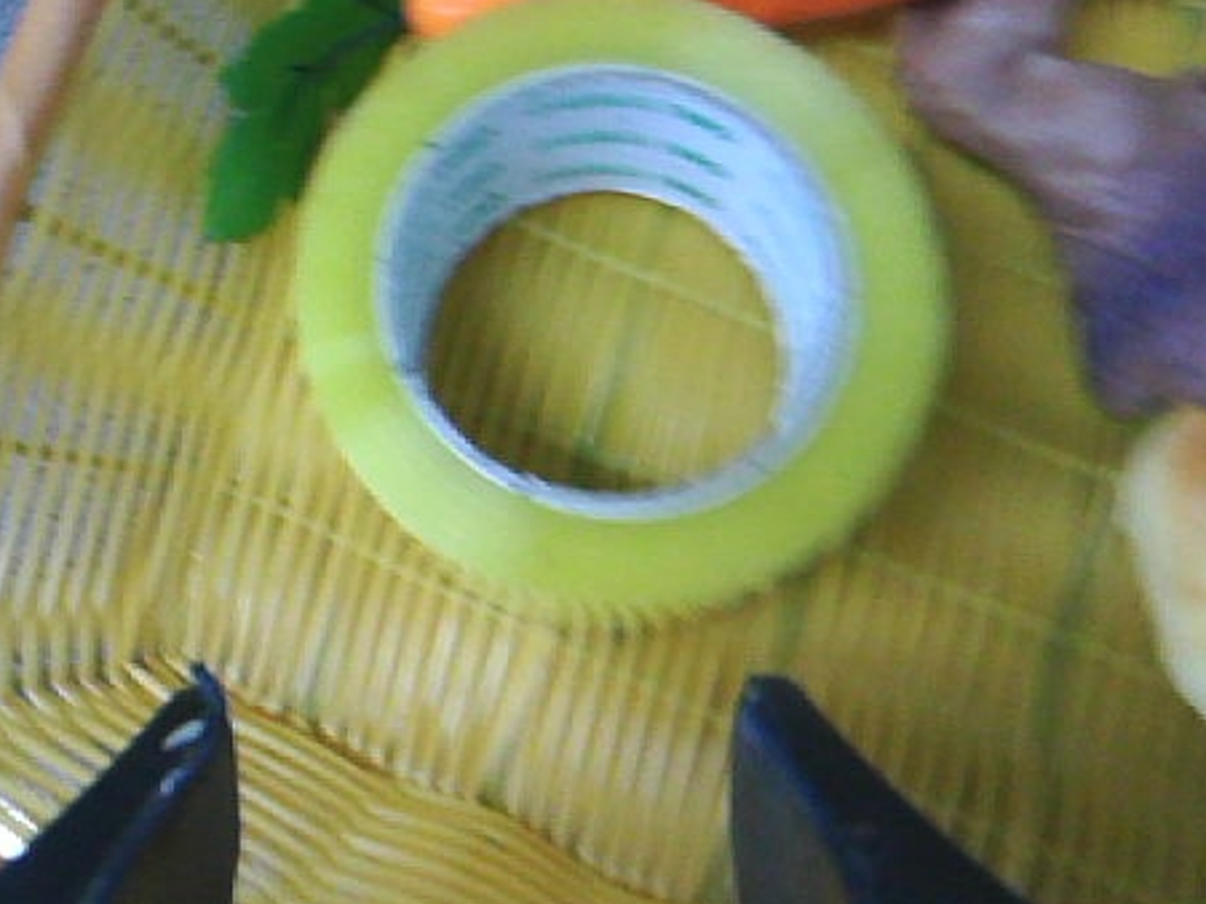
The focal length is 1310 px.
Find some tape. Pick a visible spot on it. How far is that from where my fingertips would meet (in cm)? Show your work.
Where the fingertips would meet: at (482, 777), depth ≈ 11.7 cm
Tape: at (664, 100), depth ≈ 24.3 cm
Forward = object depth - fingertip depth = 24.3 - 11.7 = 12.6 cm
Right of the fingertips ≈ 3.4 cm
Down from the fingertips ≈ -9.1 cm
Total distance = sqrt(forward^2 + right^2 + down^2) = sqrt(12.6^2 + 3.4^2 + (-9.1)^2) = 15.9 cm
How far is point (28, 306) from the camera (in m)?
0.23
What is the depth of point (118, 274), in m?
0.25
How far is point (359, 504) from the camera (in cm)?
26.7
